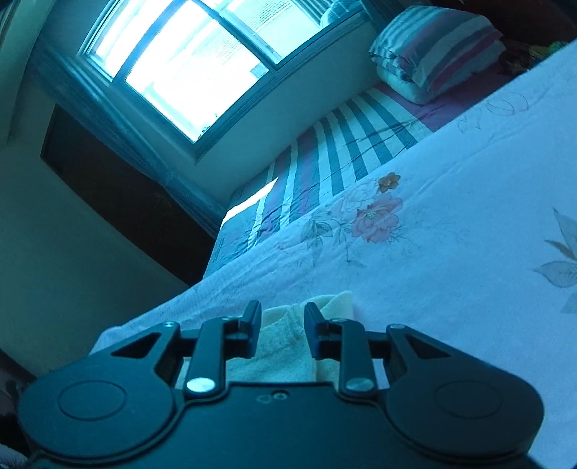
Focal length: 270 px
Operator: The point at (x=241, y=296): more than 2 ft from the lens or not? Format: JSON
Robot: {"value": false}
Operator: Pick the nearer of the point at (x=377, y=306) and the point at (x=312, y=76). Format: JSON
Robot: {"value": "point at (x=377, y=306)"}
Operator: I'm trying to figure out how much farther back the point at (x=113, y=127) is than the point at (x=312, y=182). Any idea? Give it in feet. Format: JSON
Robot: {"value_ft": 1.3}
